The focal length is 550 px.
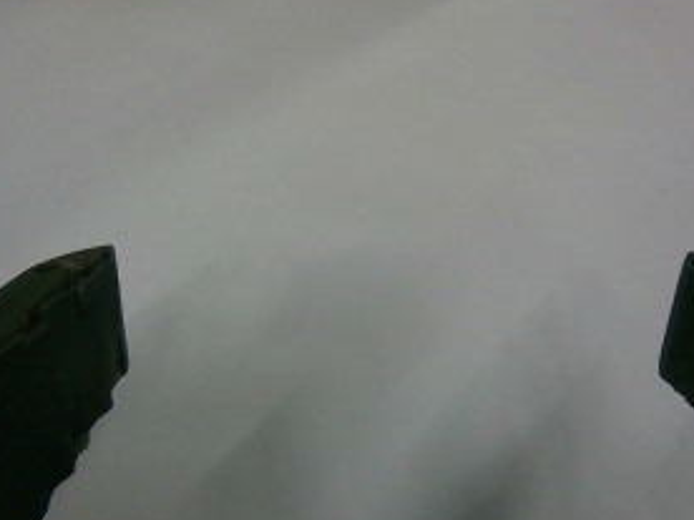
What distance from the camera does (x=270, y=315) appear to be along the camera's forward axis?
0.136 metres

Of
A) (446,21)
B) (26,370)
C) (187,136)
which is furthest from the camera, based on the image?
(446,21)

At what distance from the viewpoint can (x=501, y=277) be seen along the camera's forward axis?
147 millimetres

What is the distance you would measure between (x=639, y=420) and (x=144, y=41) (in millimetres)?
197

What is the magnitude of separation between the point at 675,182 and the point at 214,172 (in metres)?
0.144

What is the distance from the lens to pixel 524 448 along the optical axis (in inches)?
4.78

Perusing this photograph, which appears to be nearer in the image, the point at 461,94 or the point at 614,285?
the point at 614,285

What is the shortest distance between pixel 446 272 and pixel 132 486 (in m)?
0.090

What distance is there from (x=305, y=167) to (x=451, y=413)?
84mm

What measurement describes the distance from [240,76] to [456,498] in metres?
0.149

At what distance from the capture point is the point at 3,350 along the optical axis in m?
0.063

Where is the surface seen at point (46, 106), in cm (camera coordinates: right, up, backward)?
(-9.8, 5.0, -17.4)

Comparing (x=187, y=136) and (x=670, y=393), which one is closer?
(x=670, y=393)

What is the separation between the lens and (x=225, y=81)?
18.6 centimetres

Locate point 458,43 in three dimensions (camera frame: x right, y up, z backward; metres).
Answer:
(0.043, 0.083, -0.208)

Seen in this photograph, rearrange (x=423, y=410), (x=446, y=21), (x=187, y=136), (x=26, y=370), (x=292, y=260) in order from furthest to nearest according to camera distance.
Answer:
(x=446, y=21), (x=187, y=136), (x=292, y=260), (x=423, y=410), (x=26, y=370)

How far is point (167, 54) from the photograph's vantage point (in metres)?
0.193

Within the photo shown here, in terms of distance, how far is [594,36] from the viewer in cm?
21.7

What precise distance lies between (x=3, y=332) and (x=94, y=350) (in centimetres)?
1.8

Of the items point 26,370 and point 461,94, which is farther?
point 461,94

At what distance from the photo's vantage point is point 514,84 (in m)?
0.196

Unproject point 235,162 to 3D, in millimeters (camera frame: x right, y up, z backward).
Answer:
(-34, 30, -165)

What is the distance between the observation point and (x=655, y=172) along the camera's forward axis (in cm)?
17.4
